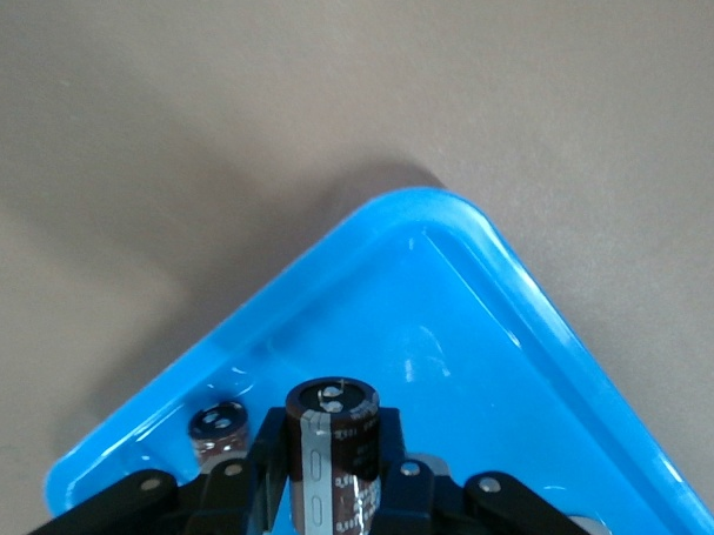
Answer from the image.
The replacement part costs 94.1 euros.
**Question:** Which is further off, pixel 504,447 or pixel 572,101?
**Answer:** pixel 504,447

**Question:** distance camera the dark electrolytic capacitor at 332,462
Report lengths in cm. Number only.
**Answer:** 13.3

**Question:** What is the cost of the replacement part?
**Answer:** The replacement part costs 94.1 euros.

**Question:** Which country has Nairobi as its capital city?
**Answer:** Nairobi is the capital of Kenya.

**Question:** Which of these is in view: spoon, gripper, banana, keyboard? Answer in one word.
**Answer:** Gripper

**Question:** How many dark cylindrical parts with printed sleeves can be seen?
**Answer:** There are two of them.

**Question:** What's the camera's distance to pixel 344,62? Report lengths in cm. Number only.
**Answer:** 18.2

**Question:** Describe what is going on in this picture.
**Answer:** A black gripper is holding a dark cylindrical component with a pale stripe down its side. Behind it is a shiny blue tray with a smaller cylindrical part in it, all on a plain greyish-beige surface.

